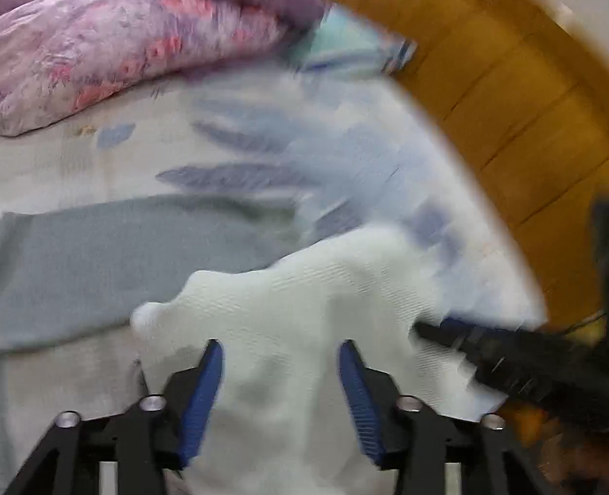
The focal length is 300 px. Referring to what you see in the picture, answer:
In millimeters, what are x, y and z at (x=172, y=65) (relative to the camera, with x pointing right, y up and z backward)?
(-245, 358, -455)

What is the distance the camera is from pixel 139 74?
42.1 cm

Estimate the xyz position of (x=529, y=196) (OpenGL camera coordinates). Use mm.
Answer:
(541, 133, -556)

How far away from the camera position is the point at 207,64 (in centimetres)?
51.0

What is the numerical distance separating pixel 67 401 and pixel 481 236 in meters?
0.709

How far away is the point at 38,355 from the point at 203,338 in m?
0.268

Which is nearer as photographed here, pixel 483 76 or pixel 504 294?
pixel 504 294

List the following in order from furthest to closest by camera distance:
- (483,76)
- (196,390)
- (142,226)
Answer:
(483,76)
(142,226)
(196,390)

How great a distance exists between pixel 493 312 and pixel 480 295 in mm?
43

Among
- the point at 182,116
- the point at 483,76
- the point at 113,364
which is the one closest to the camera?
the point at 113,364

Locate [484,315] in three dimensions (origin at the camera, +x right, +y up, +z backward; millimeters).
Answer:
(308, -109, -430)

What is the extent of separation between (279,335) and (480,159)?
74.1 cm

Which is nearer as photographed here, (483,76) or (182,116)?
(182,116)

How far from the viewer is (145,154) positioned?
0.389 metres

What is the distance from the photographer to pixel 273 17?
52.2 cm

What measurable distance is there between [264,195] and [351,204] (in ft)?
0.426

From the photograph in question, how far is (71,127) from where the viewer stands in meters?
0.369

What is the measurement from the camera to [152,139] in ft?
1.334

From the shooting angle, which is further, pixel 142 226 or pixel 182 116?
pixel 182 116

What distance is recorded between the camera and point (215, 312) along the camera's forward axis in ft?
0.487

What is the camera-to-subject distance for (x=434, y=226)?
479mm

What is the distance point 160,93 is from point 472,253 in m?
0.648

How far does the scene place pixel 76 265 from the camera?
28.1cm
